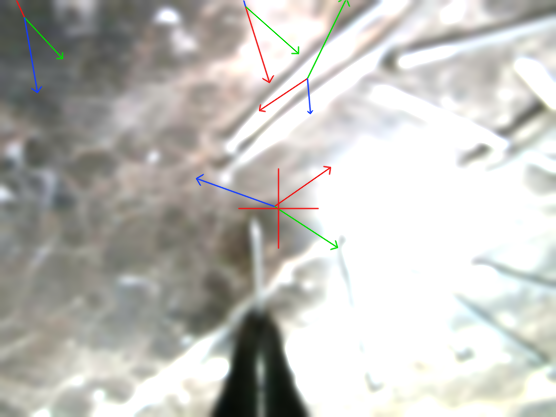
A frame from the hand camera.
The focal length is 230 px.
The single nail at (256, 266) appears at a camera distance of 86mm.
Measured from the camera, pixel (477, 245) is 88mm away.
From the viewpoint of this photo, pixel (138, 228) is 78mm away.
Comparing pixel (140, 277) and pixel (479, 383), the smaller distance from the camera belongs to pixel (140, 277).
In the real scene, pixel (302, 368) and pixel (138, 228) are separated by 88mm, point to point.
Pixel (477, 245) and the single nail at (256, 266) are 79mm apart.
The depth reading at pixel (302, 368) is 106mm.
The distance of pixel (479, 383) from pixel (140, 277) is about 154mm.
